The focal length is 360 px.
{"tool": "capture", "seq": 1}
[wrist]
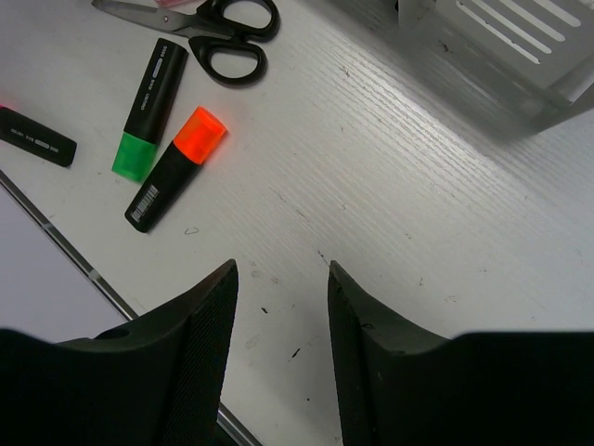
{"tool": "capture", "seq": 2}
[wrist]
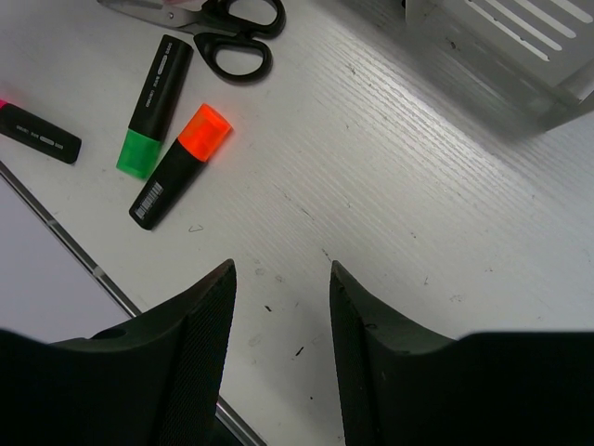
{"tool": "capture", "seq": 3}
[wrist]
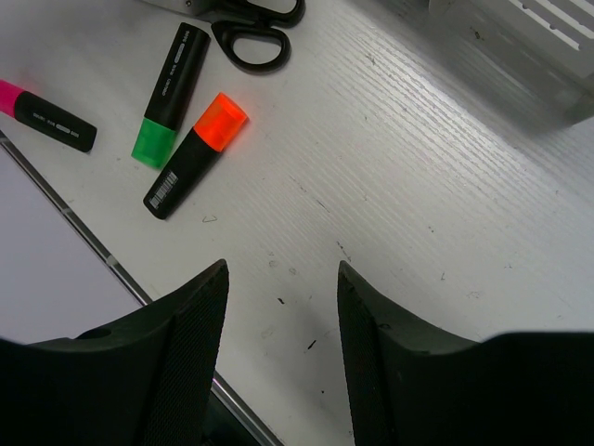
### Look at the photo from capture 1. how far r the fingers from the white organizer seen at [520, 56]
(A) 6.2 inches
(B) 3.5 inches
A

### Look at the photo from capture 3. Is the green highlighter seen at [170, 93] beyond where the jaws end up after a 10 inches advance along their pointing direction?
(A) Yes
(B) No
B

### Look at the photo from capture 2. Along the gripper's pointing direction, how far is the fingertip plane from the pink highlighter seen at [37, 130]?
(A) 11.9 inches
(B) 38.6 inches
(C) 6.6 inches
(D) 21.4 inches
C

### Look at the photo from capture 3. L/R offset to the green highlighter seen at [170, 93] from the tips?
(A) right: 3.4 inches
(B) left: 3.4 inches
B

